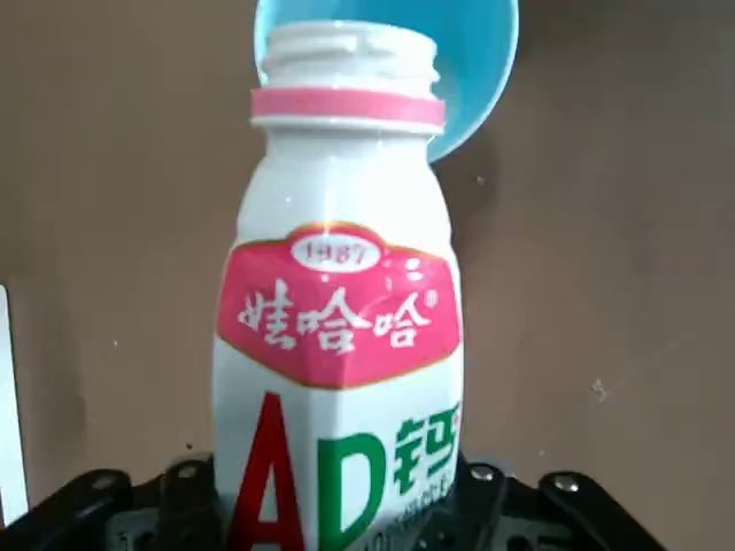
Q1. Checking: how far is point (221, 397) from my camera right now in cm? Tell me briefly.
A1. About 8.5 cm.

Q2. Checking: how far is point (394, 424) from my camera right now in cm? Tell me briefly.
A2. About 8.4 cm.

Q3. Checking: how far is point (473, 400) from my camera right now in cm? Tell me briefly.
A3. About 22.8 cm.

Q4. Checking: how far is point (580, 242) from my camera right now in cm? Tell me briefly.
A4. About 20.9 cm.

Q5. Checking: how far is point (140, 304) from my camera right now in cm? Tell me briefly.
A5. About 24.0 cm.

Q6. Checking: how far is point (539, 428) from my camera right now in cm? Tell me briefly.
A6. About 22.7 cm.

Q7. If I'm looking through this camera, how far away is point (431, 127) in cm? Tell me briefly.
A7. That's 8.5 cm.

